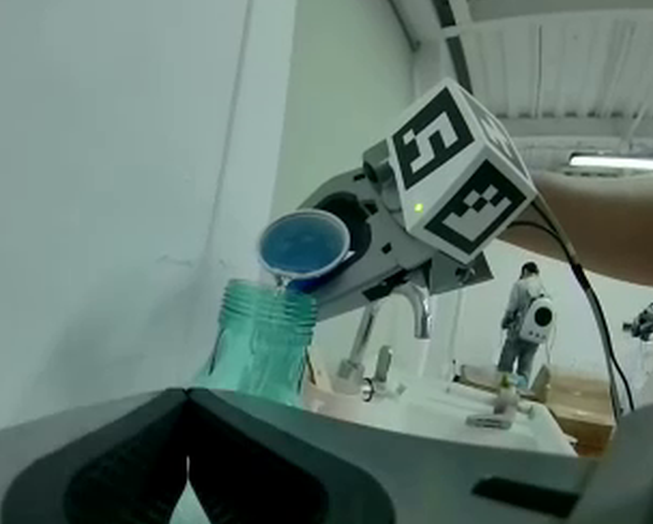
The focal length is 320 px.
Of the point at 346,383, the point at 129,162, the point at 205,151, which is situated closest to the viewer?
the point at 129,162

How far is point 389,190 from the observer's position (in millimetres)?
239

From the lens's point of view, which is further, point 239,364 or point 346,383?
point 346,383

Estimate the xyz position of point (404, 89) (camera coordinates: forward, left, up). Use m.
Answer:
(1.763, -0.486, 0.926)

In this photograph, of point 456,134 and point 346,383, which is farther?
point 346,383

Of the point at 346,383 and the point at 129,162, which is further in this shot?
the point at 346,383

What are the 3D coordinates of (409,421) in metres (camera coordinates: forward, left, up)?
(0.828, -0.223, -0.390)

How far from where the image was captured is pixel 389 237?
24.0 cm

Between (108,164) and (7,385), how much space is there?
18.5 cm

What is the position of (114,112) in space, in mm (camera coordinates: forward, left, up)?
(195, 154, 118)

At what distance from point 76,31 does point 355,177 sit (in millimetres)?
254

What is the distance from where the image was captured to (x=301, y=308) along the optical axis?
20.5 centimetres

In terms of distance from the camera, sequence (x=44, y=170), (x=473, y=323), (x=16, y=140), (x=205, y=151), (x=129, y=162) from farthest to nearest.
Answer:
(x=473, y=323)
(x=205, y=151)
(x=129, y=162)
(x=44, y=170)
(x=16, y=140)

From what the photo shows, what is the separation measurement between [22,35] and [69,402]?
0.935ft

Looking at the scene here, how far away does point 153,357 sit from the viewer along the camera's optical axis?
10.27 inches

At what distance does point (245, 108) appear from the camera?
1.091 ft

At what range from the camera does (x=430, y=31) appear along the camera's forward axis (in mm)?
1960

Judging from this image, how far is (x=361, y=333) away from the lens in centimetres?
59.8

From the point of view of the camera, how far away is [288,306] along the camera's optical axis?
0.649 ft

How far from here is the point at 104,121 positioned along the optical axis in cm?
18.8

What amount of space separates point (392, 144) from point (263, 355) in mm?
160

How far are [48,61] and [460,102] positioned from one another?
0.271 m

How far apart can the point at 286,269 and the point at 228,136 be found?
165 mm
